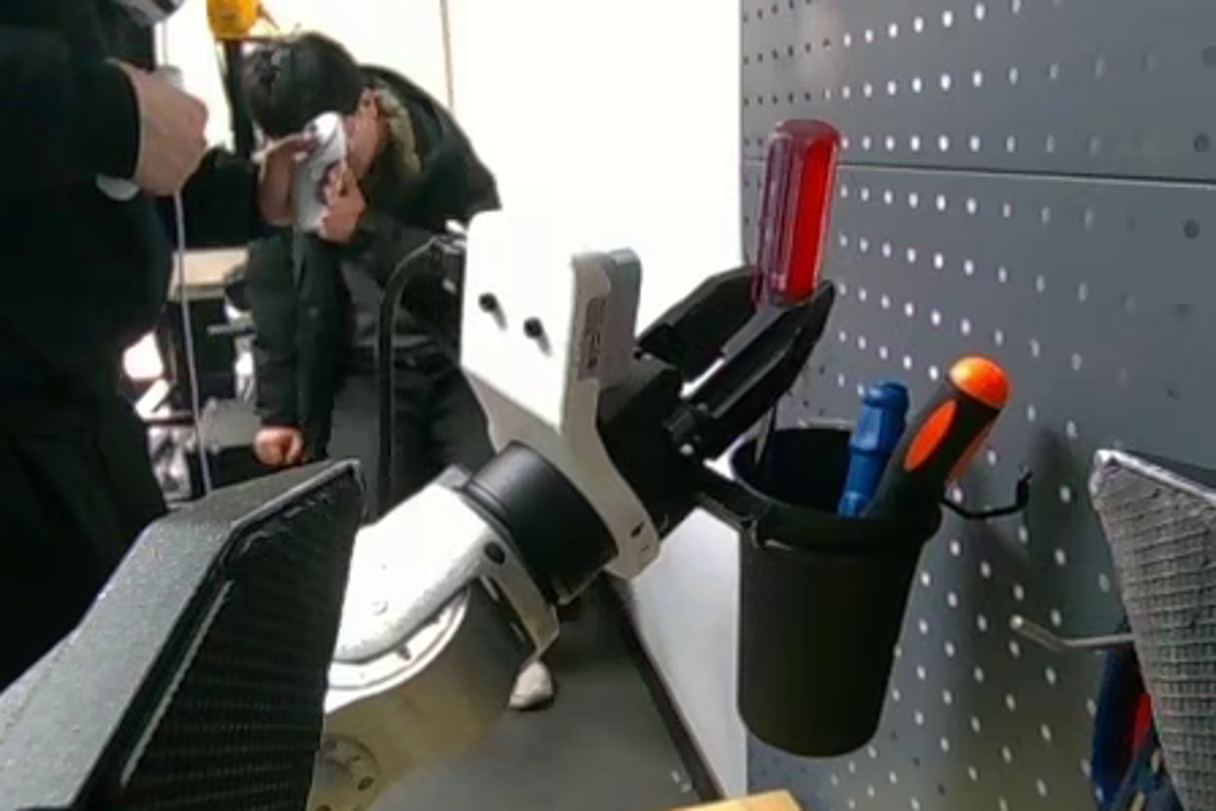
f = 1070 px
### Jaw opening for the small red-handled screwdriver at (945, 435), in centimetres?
2.4 cm

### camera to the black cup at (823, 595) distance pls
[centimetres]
39.5 cm

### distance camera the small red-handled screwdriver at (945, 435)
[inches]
15.0 in

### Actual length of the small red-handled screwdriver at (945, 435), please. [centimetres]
6.6 cm

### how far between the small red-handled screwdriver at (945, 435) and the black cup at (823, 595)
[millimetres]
74 mm

